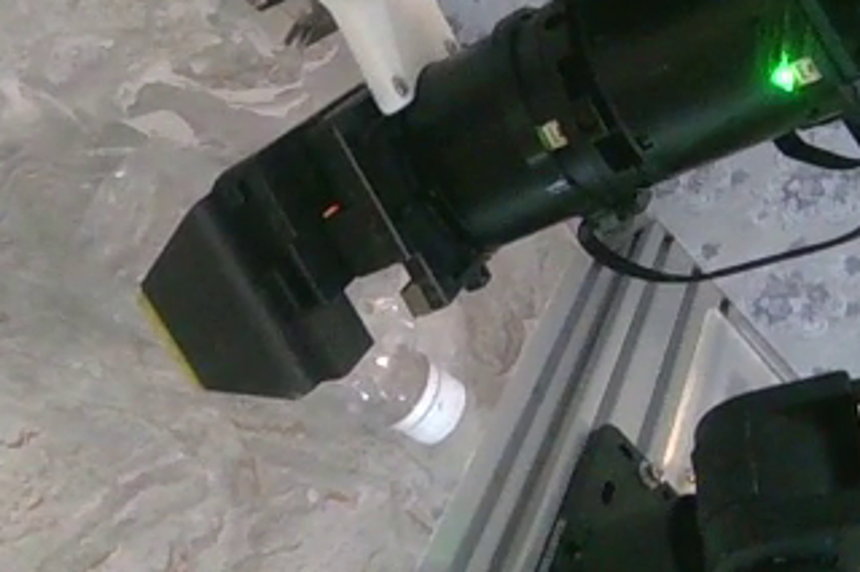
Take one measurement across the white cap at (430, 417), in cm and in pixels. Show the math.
True span ~ 3.1 cm
Endpoints: (417, 442), (454, 377)
Apparent span = sqrt((454 - 417)**2 + (442 - 377)**2) = 75 px
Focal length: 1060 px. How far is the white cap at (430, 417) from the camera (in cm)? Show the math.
Depth = focal length * true span / apparent span = 1060 * 3.1 / 75 = 43.8 cm
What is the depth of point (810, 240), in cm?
66.7
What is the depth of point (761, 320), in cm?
70.8
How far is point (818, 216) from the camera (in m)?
0.66
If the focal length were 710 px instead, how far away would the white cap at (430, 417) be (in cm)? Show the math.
Depth = focal length * true span / apparent span = 710 * 3.1 / 75 = 29.3 cm
